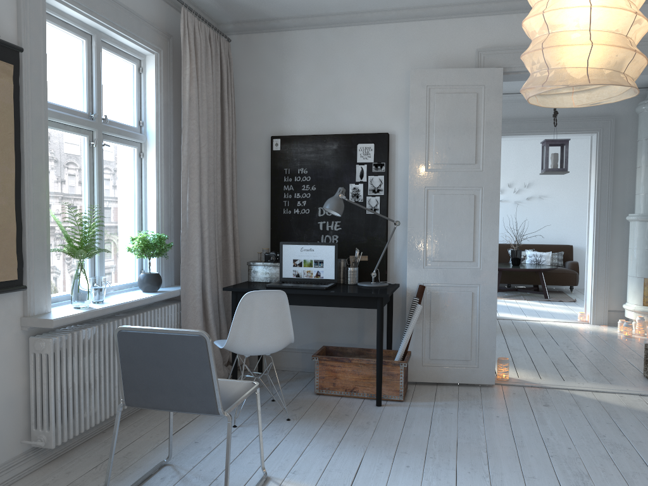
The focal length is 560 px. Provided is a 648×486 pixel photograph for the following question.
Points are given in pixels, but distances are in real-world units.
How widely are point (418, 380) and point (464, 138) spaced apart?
72.2 inches

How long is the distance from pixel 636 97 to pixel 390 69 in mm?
3968

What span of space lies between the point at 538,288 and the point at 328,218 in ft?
22.0

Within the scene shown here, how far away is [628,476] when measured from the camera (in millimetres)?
2740

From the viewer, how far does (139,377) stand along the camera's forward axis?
90.8 inches

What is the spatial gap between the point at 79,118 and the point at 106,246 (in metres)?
0.80

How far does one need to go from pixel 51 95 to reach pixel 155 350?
1679mm

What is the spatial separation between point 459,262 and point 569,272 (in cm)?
648

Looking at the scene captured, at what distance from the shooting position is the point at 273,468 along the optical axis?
2.78 meters

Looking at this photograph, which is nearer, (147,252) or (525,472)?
(525,472)

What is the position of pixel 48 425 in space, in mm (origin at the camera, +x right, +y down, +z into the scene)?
(-1346, 842, 2741)

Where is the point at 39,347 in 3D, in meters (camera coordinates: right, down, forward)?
(-1.37, 0.45, 2.70)

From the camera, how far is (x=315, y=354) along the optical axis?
3995 millimetres

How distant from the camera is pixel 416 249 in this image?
13.7 feet

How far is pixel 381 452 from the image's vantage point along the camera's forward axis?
2.98m

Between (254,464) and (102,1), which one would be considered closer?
(254,464)

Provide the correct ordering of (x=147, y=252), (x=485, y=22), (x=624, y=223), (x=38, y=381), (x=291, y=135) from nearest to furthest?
1. (x=38, y=381)
2. (x=147, y=252)
3. (x=485, y=22)
4. (x=291, y=135)
5. (x=624, y=223)

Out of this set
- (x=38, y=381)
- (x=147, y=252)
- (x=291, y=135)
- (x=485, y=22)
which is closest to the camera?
(x=38, y=381)

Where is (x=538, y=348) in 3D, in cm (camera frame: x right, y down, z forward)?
(210, 94, 550)

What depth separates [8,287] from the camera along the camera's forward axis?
257 cm

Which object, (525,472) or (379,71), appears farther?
(379,71)

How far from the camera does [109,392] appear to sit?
3.16 metres

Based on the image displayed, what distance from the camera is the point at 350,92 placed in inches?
173
